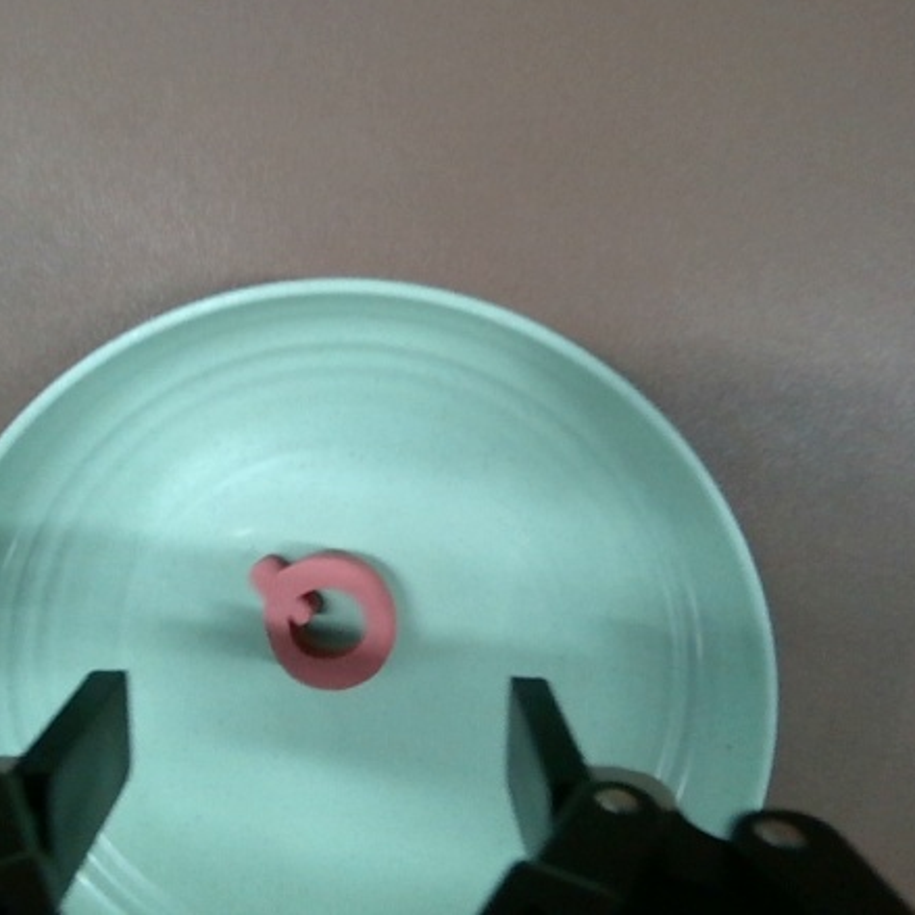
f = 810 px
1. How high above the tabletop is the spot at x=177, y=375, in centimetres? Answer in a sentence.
It's 1.5 cm up.
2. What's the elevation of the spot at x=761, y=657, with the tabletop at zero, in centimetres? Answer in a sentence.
It's 2.7 cm up.
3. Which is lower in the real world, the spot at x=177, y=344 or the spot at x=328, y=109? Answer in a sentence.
It's the spot at x=328, y=109.
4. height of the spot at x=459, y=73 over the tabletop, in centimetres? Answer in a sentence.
Its height is 0.0 cm.
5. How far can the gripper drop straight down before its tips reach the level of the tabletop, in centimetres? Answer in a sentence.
I'd estimate 4.7 cm.
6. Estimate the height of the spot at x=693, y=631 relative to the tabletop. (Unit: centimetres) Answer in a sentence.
Its height is 1.8 cm.
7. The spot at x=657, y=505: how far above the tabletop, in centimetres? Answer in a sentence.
It's 1.7 cm up.
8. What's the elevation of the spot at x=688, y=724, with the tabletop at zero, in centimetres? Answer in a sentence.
It's 1.7 cm up.
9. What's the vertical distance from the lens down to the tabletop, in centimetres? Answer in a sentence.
It's 20.4 cm up.
